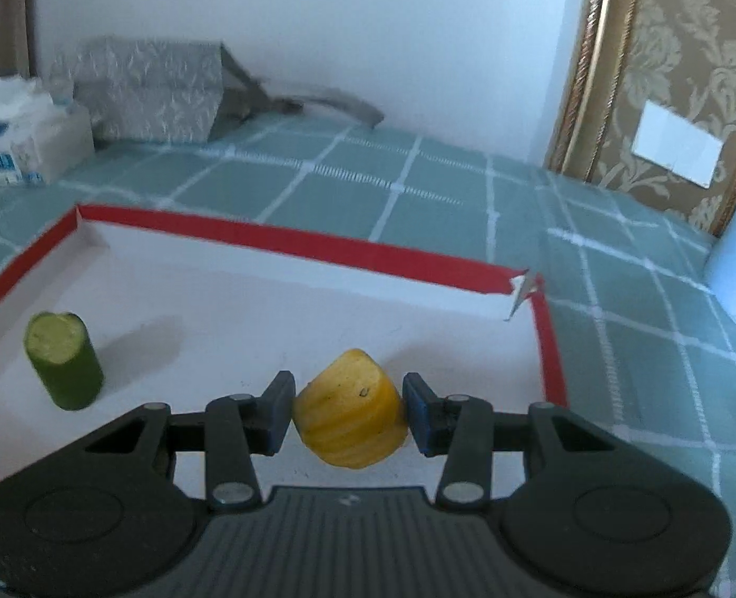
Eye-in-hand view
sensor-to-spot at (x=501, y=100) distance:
564 mm
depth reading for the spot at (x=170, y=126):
374 mm
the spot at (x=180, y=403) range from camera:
167 mm
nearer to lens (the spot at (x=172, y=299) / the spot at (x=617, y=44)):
the spot at (x=172, y=299)
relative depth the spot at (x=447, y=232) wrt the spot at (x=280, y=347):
111 mm
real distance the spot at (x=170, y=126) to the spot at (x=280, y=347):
331 mm
